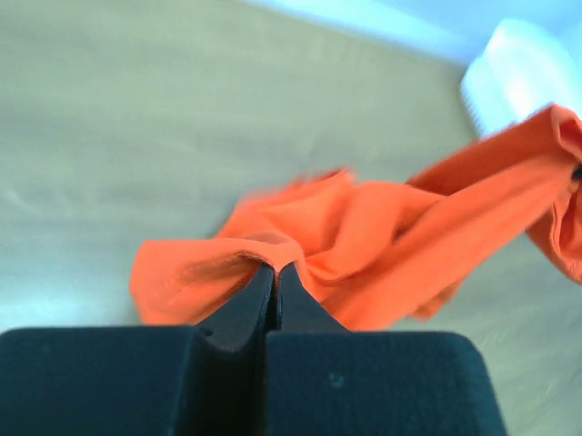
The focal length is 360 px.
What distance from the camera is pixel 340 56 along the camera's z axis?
532 millimetres

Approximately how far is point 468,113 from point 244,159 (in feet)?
1.54

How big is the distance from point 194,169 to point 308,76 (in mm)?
225

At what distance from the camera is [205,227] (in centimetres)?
35.6

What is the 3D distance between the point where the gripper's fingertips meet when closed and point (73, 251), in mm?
233

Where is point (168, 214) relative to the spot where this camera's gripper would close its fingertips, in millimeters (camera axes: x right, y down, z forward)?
(-115, -24, 194)

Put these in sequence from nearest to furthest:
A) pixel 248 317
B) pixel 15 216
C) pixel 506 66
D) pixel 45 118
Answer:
pixel 248 317
pixel 15 216
pixel 45 118
pixel 506 66

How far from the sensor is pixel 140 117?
36.0 centimetres

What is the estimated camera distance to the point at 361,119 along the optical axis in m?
0.51

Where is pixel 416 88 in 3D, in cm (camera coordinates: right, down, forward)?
(20.8, -22.8, 59.8)

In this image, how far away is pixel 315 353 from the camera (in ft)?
0.11

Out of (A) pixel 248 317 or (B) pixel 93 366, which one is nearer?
(B) pixel 93 366

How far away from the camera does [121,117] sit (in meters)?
0.35

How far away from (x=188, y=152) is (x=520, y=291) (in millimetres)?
538

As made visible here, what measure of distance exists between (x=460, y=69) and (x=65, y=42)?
2.154ft

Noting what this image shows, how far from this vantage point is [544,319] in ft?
1.86

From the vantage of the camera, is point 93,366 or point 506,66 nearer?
point 93,366

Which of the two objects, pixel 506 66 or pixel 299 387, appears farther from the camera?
pixel 506 66

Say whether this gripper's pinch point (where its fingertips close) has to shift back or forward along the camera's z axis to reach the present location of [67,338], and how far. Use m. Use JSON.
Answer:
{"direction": "back", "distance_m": 0.116}

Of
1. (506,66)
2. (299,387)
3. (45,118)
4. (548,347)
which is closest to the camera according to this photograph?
(299,387)

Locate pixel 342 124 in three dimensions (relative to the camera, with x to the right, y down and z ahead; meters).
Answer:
(0.067, -0.135, 0.488)

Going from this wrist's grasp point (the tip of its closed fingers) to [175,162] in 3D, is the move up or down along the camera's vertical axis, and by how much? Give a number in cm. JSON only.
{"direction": "up", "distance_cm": 7.9}

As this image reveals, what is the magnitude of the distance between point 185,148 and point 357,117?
0.838 ft

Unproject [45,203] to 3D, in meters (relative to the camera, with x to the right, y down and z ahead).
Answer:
(-0.211, -0.017, 0.299)

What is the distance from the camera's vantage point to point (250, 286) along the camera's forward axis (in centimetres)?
11.0

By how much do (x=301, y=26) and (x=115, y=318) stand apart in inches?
17.90

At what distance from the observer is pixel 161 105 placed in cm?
37.5
